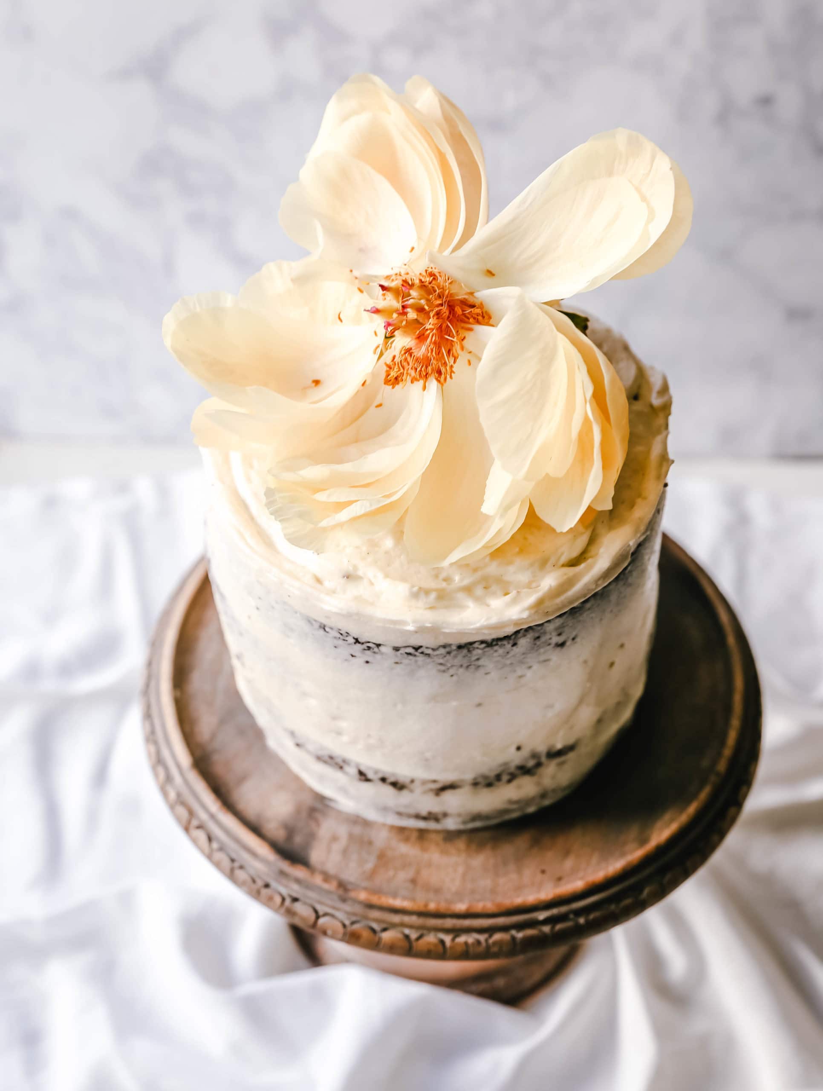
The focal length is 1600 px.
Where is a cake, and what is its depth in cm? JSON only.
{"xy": [437, 463], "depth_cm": 47.1}
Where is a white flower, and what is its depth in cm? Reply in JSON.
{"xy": [430, 333], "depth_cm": 47.0}
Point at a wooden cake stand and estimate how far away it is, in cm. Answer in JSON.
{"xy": [485, 871], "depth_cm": 56.2}
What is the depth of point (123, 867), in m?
0.75
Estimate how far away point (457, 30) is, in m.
0.76
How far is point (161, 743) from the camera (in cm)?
60.8
